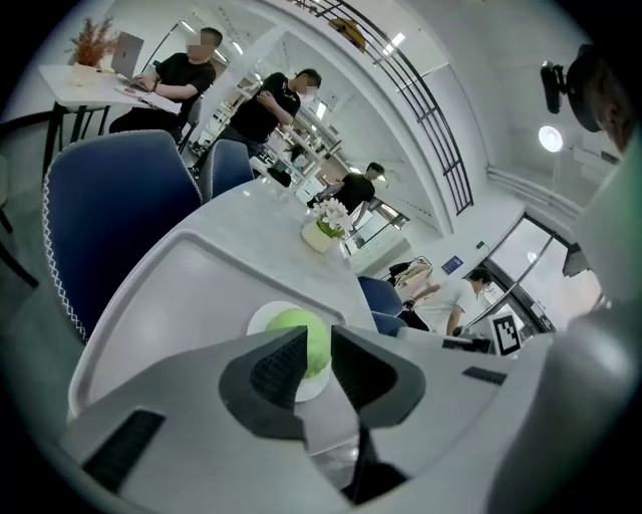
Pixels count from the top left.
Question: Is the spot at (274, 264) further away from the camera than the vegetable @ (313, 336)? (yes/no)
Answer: Yes.

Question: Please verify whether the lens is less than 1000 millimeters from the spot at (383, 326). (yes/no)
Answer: Yes.

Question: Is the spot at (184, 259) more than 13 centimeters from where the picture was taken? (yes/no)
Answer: Yes.

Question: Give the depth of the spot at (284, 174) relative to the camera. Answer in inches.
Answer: Roughly 94.0 inches.

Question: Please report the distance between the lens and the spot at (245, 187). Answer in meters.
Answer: Roughly 0.514 meters.

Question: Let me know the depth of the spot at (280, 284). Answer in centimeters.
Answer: Roughly 28.7 centimeters.

